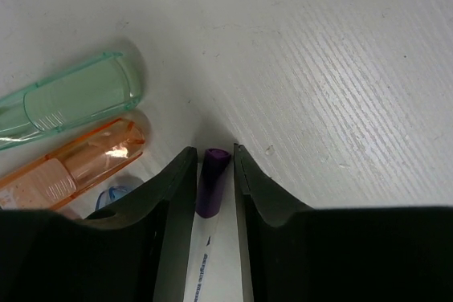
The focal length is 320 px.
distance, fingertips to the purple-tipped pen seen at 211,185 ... 0.015 m.
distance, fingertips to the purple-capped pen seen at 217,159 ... 0.005 m.
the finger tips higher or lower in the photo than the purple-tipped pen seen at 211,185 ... Higher.
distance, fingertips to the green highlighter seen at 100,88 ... 0.058 m.
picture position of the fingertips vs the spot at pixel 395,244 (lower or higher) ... Higher.
